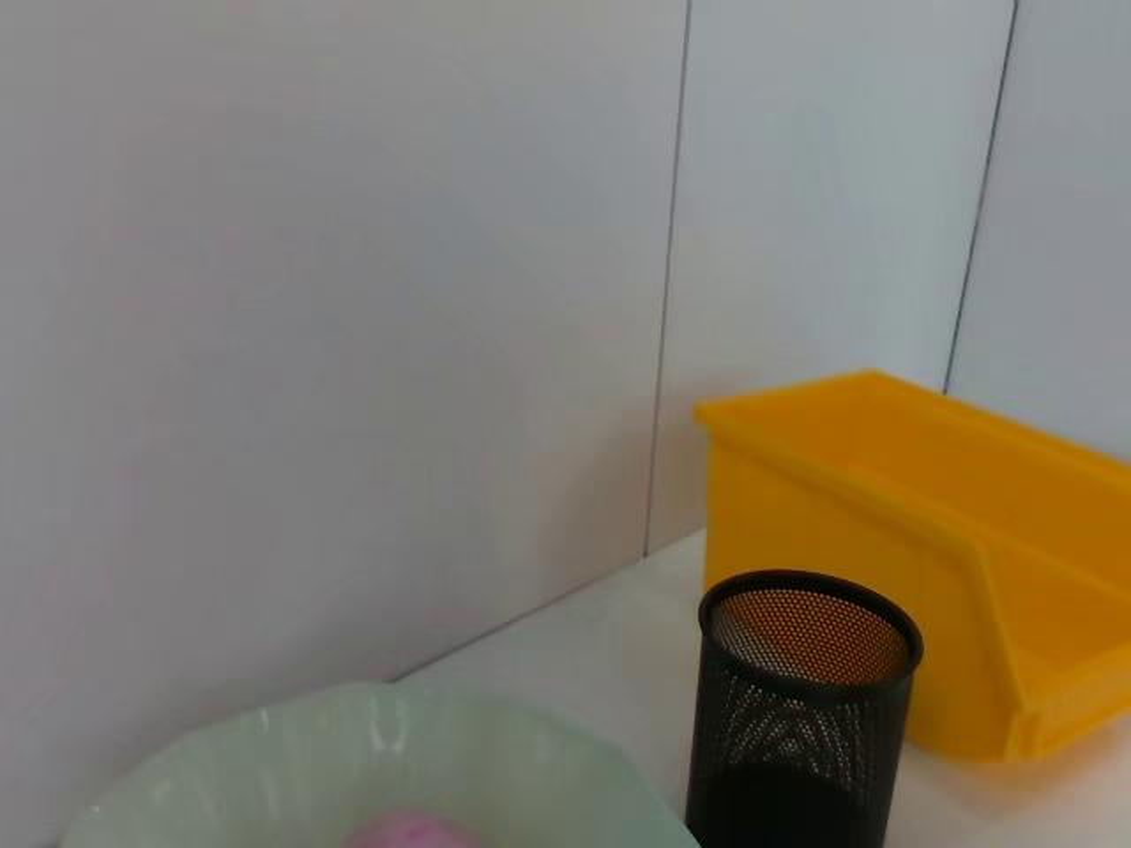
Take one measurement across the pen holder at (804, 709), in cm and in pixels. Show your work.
Actual span ≈ 7.6 cm
Edge pixels: (697, 705), (907, 719)
Apparent span = √((907 − 697)² + (719 − 705)²) = 210 px
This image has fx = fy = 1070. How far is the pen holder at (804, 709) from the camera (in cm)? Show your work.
Distance = focal length × actual span / apparent span = 1070 × 7.6 / 210 = 38.7 cm
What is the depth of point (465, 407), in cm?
51.1
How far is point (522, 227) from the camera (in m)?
0.501
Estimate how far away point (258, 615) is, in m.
0.458
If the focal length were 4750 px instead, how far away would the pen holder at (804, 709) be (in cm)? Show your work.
Distance = focal length × actual span / apparent span = 4750 × 7.6 / 210 = 171.9 cm
